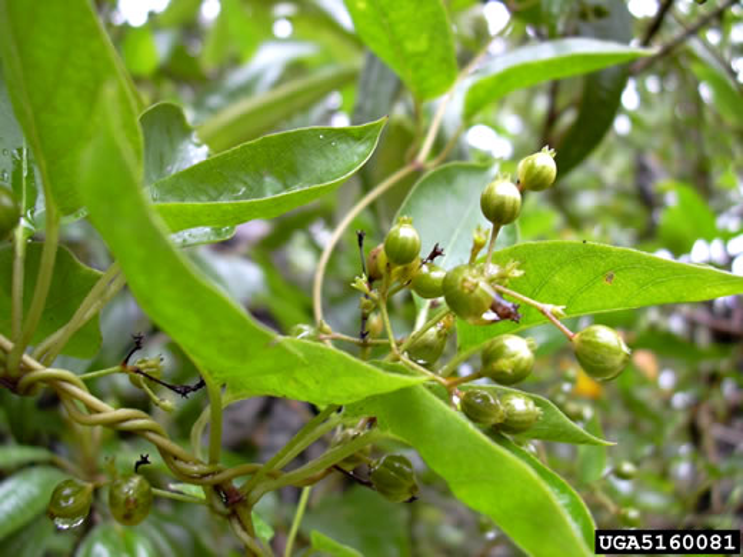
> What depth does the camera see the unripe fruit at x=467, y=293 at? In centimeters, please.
It's about 11.8 centimeters away.
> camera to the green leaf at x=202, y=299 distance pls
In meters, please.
Somewhere near 0.100 meters.
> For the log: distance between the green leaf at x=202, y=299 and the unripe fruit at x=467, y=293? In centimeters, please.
I'd say 3.3 centimeters.
